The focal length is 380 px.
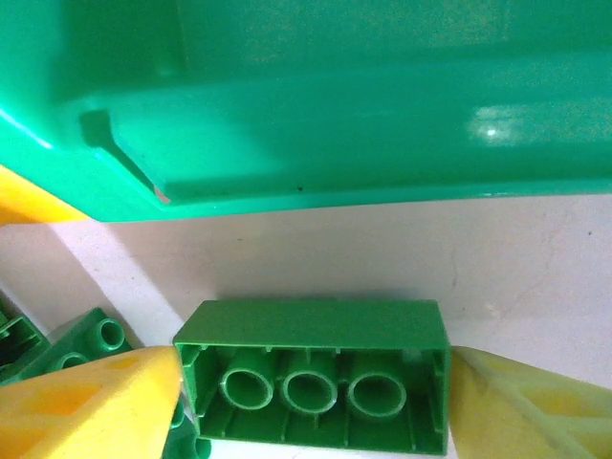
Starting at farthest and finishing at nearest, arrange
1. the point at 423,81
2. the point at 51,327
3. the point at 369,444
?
the point at 51,327 > the point at 369,444 > the point at 423,81

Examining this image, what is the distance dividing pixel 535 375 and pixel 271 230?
0.068 meters

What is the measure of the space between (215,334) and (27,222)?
4.8 centimetres

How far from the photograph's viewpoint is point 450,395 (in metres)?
0.088

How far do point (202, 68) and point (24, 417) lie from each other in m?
0.076

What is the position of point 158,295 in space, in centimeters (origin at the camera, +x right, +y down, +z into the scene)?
(-4.4, 2.0, 11.2)

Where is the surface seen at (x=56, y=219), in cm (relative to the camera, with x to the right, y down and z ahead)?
(-4.8, -0.2, 7.2)

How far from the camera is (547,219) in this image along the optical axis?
0.093 meters

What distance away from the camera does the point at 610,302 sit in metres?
0.099

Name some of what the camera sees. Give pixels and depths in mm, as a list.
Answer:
- green lego [312, 377]: 99 mm

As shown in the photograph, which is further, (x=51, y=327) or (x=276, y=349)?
(x=51, y=327)

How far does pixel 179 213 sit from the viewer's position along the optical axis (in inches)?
2.56

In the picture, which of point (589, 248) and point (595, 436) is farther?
point (589, 248)

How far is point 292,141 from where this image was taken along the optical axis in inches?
2.02

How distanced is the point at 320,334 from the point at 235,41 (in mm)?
71

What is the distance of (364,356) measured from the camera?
93mm

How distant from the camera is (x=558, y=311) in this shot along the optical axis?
101 millimetres

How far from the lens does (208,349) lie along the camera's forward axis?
0.100 m
